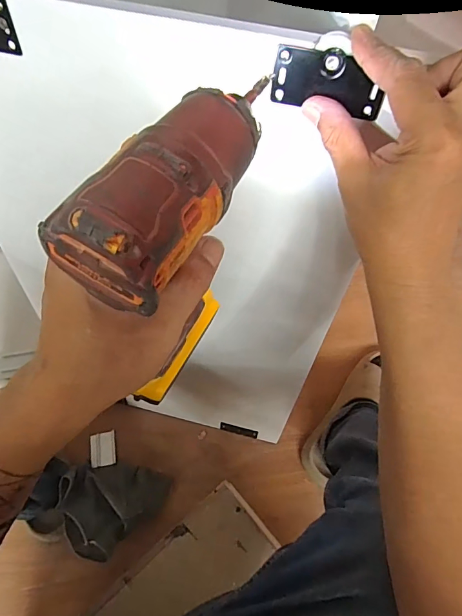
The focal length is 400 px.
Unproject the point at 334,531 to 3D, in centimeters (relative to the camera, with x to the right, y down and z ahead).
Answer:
(9.1, 19.7, 35.6)

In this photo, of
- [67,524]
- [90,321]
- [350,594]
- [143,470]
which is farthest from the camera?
[143,470]

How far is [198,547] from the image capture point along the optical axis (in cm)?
51.5

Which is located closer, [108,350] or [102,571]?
[108,350]

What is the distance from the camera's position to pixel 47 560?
0.72 meters

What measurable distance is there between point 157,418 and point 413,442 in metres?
0.64

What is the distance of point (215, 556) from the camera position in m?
0.51

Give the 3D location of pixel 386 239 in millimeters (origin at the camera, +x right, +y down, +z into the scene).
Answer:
(98, -43, 253)

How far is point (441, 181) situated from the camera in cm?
22.3

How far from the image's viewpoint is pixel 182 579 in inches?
19.67

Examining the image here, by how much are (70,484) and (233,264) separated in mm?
516

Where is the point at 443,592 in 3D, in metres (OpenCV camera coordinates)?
(0.122, 0.163, 0.231)

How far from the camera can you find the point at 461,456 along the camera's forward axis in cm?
24.1

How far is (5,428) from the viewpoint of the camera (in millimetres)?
221

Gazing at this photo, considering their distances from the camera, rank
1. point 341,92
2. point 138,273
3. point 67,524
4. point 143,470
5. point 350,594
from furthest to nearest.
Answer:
point 143,470, point 67,524, point 350,594, point 341,92, point 138,273

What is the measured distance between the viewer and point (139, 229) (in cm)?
15.2

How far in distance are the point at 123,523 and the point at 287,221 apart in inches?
23.49

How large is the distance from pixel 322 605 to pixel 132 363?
0.25m

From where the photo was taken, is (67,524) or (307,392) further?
(307,392)

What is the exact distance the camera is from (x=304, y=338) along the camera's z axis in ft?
1.64

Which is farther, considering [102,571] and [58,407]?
[102,571]

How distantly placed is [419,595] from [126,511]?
574mm

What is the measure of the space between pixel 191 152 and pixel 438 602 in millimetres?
278
